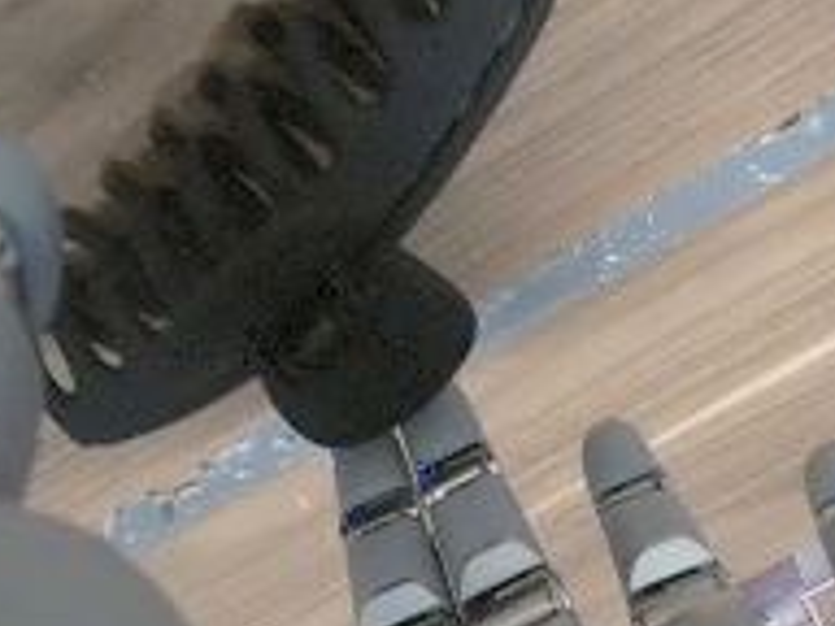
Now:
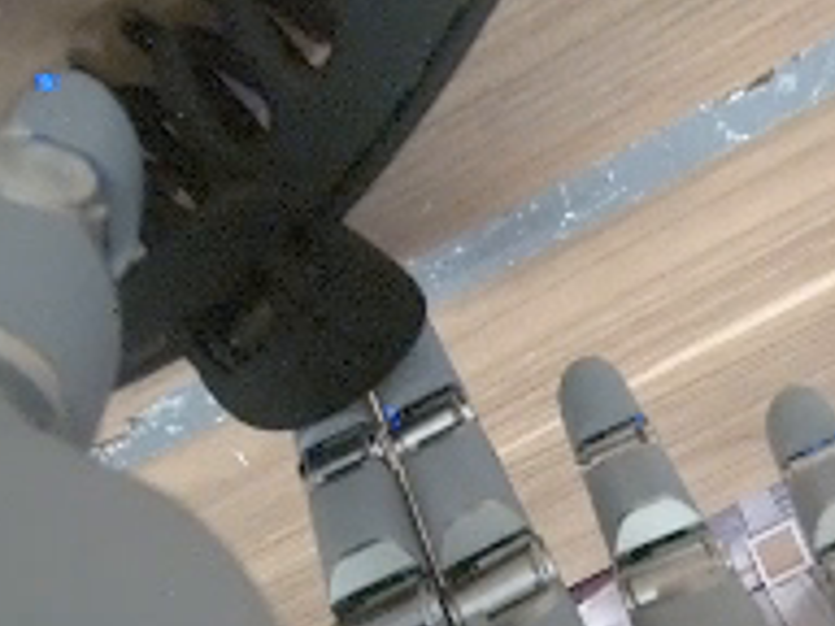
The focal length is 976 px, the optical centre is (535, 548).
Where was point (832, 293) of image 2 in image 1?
out of view
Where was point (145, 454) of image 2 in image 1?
[214, 500]
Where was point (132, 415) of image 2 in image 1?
[204, 459]
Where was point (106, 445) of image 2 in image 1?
[180, 492]
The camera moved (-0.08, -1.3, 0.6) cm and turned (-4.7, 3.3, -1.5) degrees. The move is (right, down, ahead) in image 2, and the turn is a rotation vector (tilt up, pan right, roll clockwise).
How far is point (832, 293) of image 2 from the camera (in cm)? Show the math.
In image 1: out of view, so can't triangulate
Depth by eye ≈ 32.1 cm
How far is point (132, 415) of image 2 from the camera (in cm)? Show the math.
In image 1: (204, 459)
Lens distortion: small, but non-square pixels can throw off triangulation
Depth by eye ≈ 22.8 cm
